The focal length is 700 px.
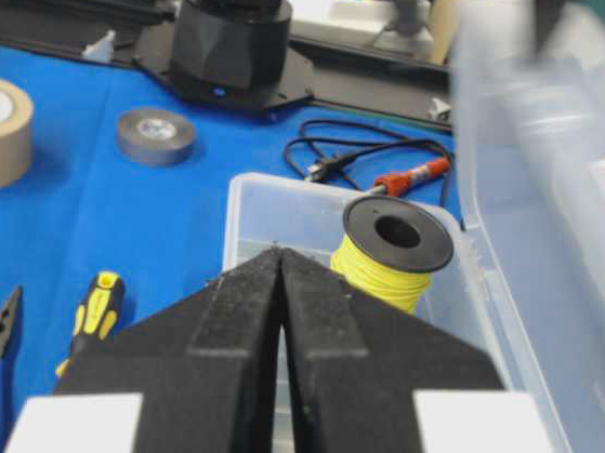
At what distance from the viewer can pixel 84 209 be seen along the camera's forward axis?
0.54 m

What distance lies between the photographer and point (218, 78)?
0.71 meters

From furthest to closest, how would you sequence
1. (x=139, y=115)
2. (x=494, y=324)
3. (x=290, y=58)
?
(x=290, y=58) → (x=139, y=115) → (x=494, y=324)

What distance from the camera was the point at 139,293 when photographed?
48.2 centimetres

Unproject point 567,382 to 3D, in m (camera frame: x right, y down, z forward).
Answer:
(0.150, 0.089, 0.402)

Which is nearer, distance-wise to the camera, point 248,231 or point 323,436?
point 323,436

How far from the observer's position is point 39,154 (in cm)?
58.7

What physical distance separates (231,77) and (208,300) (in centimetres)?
61.7

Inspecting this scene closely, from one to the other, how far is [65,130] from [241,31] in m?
0.20

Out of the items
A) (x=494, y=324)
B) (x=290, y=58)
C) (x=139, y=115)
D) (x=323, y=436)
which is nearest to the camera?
(x=323, y=436)

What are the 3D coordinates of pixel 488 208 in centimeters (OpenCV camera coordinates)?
(13.3, -1.3, 50.8)

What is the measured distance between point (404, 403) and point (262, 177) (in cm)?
43.1

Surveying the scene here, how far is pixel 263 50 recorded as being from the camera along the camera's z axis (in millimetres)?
712

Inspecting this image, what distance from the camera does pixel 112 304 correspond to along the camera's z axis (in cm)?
44.2

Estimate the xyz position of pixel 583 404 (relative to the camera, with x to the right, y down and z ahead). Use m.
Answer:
(0.154, 0.098, 0.388)

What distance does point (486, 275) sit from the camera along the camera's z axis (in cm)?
48.9

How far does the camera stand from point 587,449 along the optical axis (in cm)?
37.6

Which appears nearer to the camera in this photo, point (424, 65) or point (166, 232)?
point (166, 232)

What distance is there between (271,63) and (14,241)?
1.126 feet

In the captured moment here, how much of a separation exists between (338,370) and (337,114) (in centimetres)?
68.4

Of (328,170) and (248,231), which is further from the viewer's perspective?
(328,170)

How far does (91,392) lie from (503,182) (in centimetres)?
43.9

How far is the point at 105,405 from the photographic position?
8.3cm
